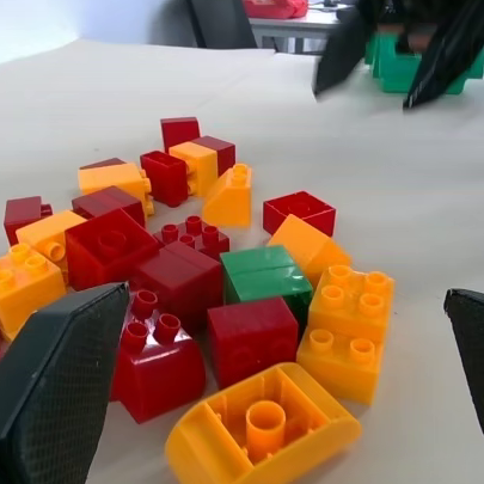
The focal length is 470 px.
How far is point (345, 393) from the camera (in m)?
0.19
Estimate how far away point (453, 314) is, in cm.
10.1
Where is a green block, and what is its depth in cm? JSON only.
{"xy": [267, 275], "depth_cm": 21.1}
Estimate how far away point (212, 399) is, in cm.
15.5
